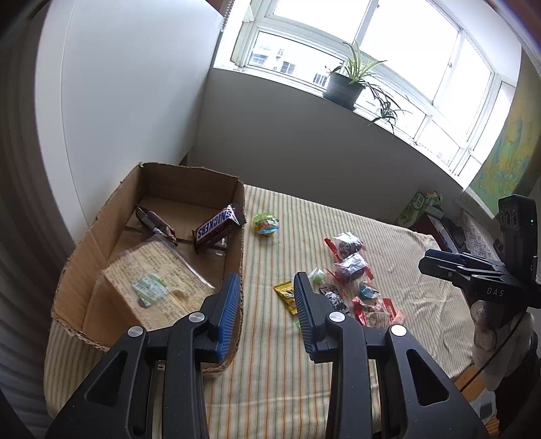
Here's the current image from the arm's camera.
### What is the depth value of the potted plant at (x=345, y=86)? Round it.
Around 24 in.

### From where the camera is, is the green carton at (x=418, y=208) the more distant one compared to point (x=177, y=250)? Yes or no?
Yes.

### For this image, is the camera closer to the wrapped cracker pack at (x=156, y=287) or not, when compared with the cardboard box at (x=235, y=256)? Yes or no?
Yes.

